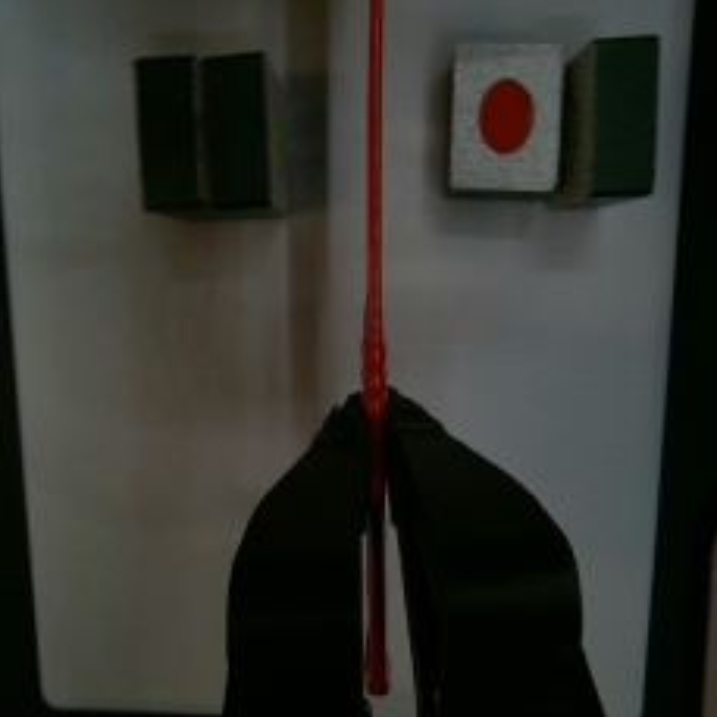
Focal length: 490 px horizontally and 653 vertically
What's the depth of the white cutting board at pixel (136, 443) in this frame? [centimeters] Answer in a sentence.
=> The z-distance from the camera to the white cutting board at pixel (136, 443) is 21.7 cm.
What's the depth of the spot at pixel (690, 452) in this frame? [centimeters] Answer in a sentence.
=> The z-distance from the camera to the spot at pixel (690, 452) is 20.6 cm.
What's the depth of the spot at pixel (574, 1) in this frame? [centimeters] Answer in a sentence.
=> The z-distance from the camera to the spot at pixel (574, 1) is 19.0 cm.
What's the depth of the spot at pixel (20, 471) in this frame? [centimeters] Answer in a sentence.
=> The z-distance from the camera to the spot at pixel (20, 471) is 22.1 cm.
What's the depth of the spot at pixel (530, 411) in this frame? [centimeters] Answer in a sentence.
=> The z-distance from the camera to the spot at pixel (530, 411) is 20.7 cm.
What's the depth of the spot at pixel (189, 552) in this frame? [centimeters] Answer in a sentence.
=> The z-distance from the camera to the spot at pixel (189, 552) is 22.1 cm.
